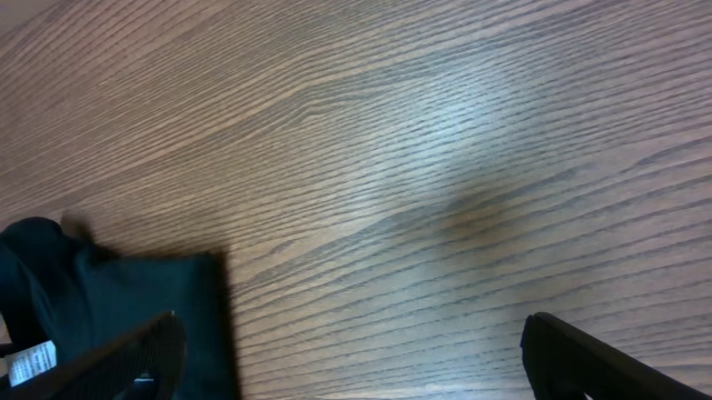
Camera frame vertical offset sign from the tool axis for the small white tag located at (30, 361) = Down.
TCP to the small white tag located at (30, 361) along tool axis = 157 millimetres.
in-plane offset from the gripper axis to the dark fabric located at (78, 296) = Left by 255 millimetres and down by 149 millimetres.
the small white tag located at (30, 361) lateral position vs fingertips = Left by 290 millimetres.
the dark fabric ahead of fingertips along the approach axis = 190 millimetres.
